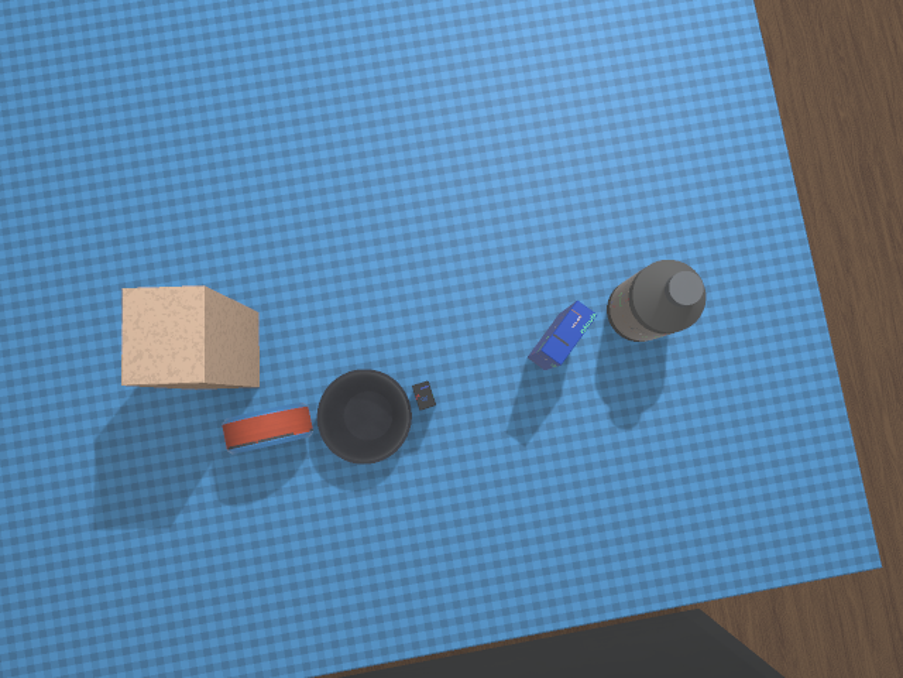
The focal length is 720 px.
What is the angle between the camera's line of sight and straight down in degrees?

approximately 5 degrees

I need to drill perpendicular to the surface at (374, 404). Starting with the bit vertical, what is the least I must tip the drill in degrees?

approximately 0 degrees

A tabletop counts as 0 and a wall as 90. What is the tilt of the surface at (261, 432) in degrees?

approximately 4 degrees

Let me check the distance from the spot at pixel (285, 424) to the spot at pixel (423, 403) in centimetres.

approximately 13.4 centimeters

